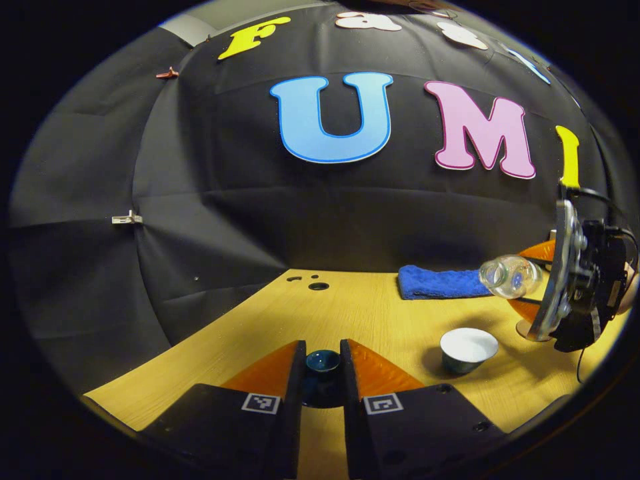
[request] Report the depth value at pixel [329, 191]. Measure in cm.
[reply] 52.8 cm.
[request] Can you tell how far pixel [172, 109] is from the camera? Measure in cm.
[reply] 46.0 cm.
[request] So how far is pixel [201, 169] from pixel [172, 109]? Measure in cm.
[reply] 31.7 cm.
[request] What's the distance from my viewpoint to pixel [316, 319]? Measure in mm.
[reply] 373 mm.
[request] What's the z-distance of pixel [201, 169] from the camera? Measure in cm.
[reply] 56.5 cm.
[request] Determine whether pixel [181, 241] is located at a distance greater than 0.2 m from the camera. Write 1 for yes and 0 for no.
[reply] 1
